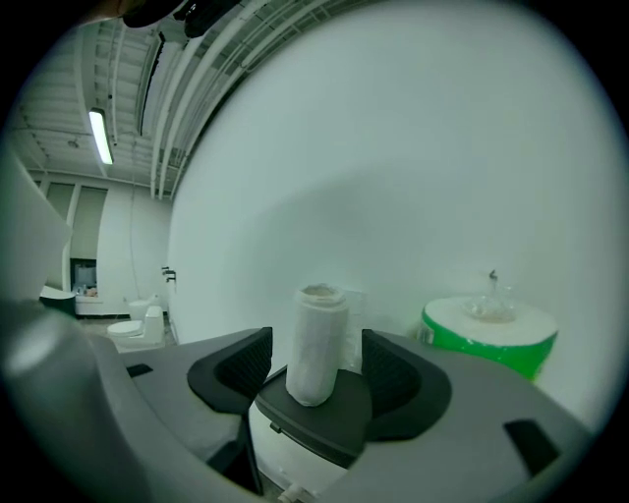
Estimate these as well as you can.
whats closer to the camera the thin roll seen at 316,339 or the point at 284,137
the thin roll seen at 316,339

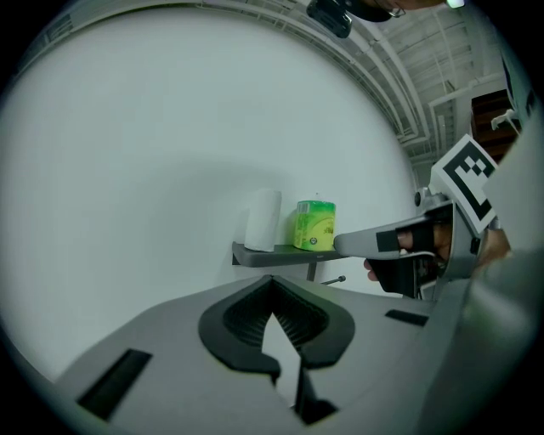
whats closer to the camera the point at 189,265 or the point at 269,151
the point at 189,265

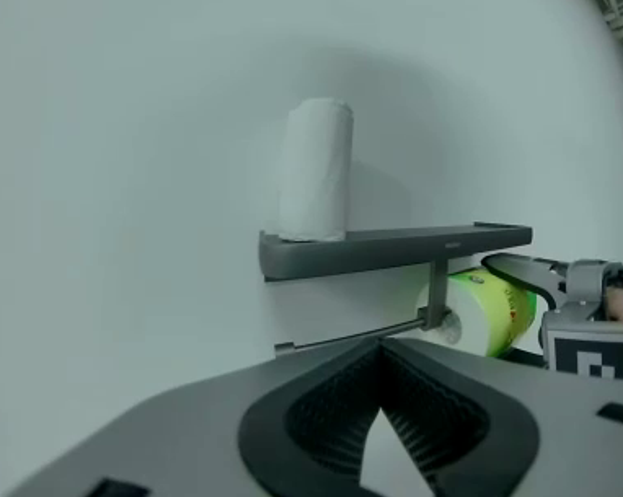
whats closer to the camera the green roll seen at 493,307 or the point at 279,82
the green roll seen at 493,307

